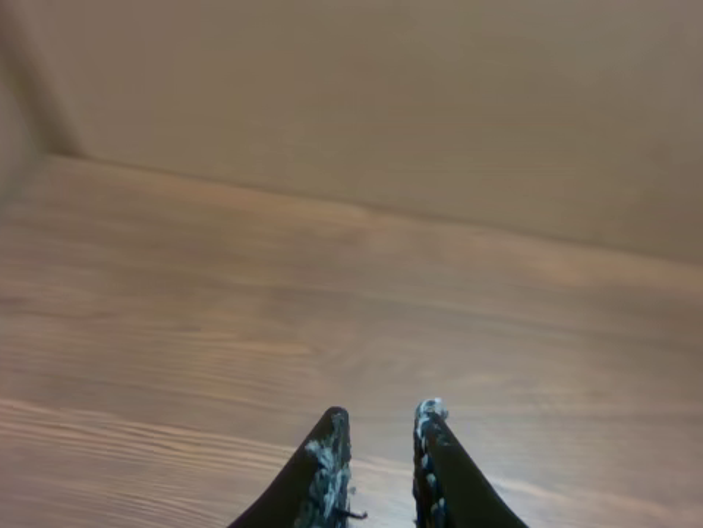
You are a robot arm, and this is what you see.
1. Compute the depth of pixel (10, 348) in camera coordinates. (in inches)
Approx. 23 in.
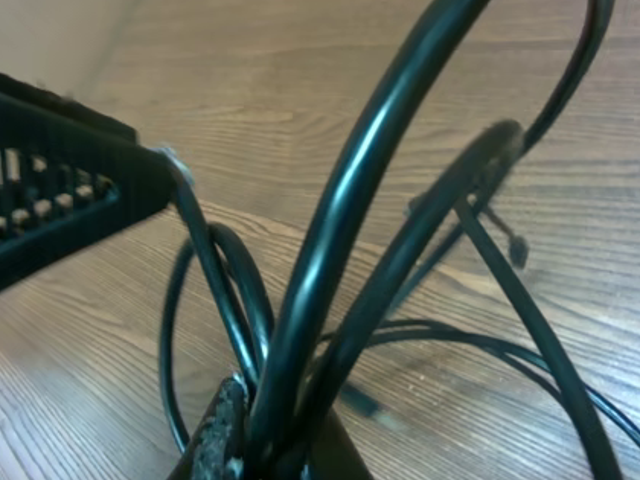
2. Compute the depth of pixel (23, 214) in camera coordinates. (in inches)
Approx. 4 in.
